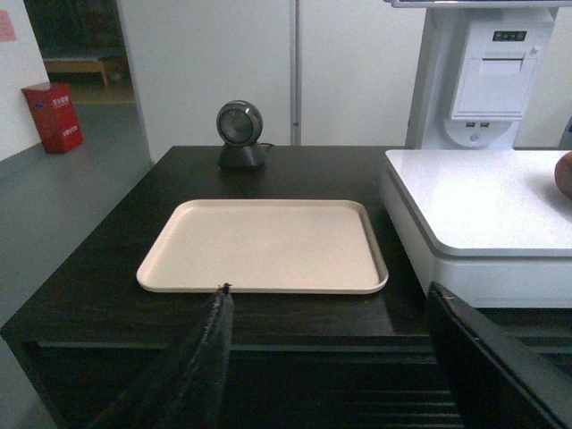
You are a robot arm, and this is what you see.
How much does the wrist need to advance for the fingertips to be even with the tray at (263, 246), in cm? Answer in JSON.
=> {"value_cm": 33.9}
hmm, the tray at (263, 246)... left of my hand or right? Answer in JSON.
=> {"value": "left"}
